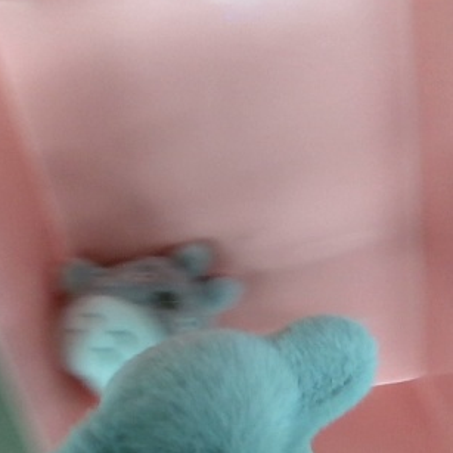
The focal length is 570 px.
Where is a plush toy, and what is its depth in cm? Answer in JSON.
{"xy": [124, 307], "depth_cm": 31.3}
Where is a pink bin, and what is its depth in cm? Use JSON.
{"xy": [105, 89], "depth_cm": 31.3}
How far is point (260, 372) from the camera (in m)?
0.152
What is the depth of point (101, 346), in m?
0.313
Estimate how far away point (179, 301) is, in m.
0.329
